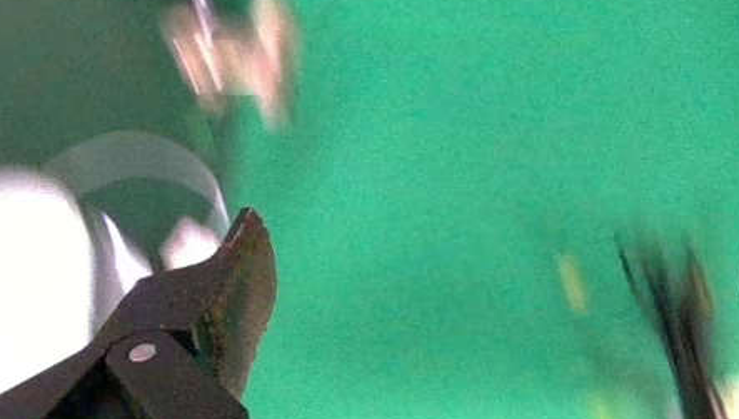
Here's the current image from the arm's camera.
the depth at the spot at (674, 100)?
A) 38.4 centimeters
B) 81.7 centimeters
A
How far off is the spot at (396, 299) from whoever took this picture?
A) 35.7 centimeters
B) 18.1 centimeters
A
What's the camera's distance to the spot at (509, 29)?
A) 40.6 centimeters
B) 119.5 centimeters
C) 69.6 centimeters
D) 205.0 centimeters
A
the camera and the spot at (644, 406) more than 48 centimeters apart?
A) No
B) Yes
A
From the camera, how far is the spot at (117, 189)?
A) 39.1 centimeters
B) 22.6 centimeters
A
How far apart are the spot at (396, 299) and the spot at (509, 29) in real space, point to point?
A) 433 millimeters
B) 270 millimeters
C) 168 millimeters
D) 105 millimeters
C
